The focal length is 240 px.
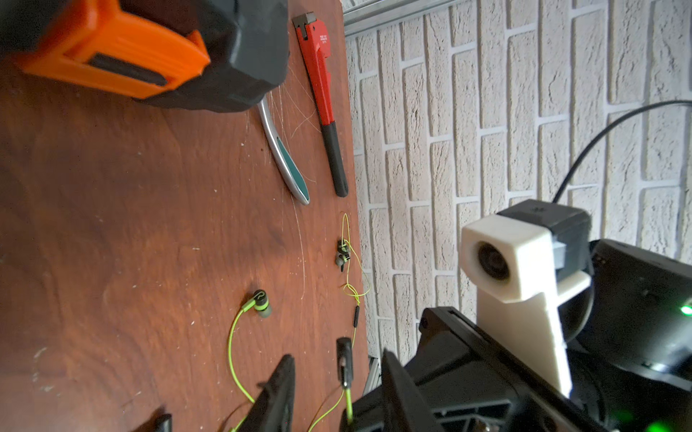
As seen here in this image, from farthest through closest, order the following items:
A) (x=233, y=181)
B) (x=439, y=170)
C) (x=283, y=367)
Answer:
1. (x=439, y=170)
2. (x=233, y=181)
3. (x=283, y=367)

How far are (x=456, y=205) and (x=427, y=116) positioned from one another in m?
0.181

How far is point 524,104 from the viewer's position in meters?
0.436

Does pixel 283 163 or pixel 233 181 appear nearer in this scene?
pixel 233 181

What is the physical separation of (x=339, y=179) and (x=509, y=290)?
0.914 feet

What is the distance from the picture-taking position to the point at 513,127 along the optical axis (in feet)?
1.466

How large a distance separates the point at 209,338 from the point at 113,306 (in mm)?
61

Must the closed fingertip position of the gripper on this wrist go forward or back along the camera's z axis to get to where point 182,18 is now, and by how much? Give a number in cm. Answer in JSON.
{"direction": "back", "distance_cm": 2.3}

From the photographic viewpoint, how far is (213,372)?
161 millimetres

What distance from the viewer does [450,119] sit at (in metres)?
0.480

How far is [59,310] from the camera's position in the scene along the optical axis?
97 millimetres

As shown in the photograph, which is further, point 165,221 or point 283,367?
point 165,221

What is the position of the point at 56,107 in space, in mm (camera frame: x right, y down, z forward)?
(-116, -44, 99)

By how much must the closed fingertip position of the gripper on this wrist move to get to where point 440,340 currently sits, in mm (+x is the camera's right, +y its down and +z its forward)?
(57, 13, 43)

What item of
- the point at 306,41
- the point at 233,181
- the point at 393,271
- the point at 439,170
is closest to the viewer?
the point at 233,181

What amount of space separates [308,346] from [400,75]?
0.499 meters

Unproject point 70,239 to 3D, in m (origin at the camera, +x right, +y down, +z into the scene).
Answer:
(-0.113, 0.006, 0.101)

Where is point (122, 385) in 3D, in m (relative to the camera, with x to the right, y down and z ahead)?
(-0.104, 0.073, 0.114)

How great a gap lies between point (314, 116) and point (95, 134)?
0.237 metres

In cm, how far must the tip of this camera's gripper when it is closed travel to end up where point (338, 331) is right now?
28.7

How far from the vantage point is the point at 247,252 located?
19.5cm

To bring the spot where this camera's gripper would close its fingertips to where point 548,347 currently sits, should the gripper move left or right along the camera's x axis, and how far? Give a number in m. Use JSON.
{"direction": "right", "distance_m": 0.094}

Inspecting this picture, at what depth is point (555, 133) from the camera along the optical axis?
428 millimetres

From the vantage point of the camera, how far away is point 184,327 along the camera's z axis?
5.66 inches

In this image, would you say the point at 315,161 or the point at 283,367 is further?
the point at 315,161

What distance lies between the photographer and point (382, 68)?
1.663 ft

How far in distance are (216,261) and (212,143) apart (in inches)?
3.04
